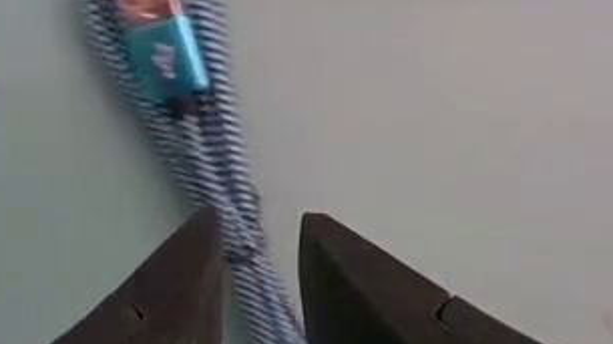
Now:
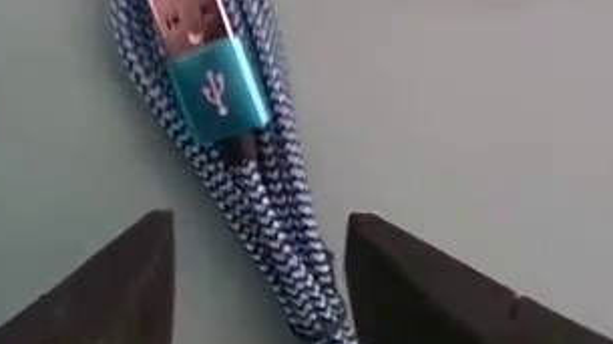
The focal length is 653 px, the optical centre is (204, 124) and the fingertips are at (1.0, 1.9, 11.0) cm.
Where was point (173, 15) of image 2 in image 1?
out of view
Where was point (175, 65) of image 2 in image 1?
[132, 35]
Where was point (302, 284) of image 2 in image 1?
[230, 217]
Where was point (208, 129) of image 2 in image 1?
[158, 89]
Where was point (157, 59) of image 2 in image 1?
[118, 30]
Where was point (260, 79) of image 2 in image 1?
[200, 51]
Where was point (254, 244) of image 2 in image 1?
[191, 184]
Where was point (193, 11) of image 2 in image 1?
out of view
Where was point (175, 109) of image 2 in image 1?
[132, 72]
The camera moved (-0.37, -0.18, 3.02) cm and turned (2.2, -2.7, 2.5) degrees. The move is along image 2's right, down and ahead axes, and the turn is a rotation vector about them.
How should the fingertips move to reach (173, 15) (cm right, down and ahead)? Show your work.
In image 1: out of view, so can't triangulate
Depth by eye ≈ 11.8 cm
Right of the camera = (x − centre x) × depth ÷ focal length = (173 − 204) × 11.8 ÷ 653 = -0.6 cm
Down from the camera = (y − centre y) × depth ÷ focal length = (15 − 124) × 11.8 ÷ 653 = -2.0 cm
Offset = (right, down, depth) − fingertips = (-0.6, -2.0, 11.8) − (1.0, 1.9, 11.0) = (-1.6, -3.9, 0.8) cm
Would closing now pinch that exact spot? no
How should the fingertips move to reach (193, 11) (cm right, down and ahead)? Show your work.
In image 1: out of view, so can't triangulate
Depth by eye ≈ 11.9 cm
Right of the camera = (x − centre x) × depth ÷ focal length = (193 − 204) × 11.9 ÷ 653 = -0.2 cm
Down from the camera = (y − centre y) × depth ÷ focal length = (11 − 124) × 11.9 ÷ 653 = -2.1 cm
Offset = (right, down, depth) − fingertips = (-0.2, -2.1, 11.9) − (1.0, 1.9, 11.0) = (-1.2, -4.0, 0.9) cm
Would closing now pinch that exact spot? no
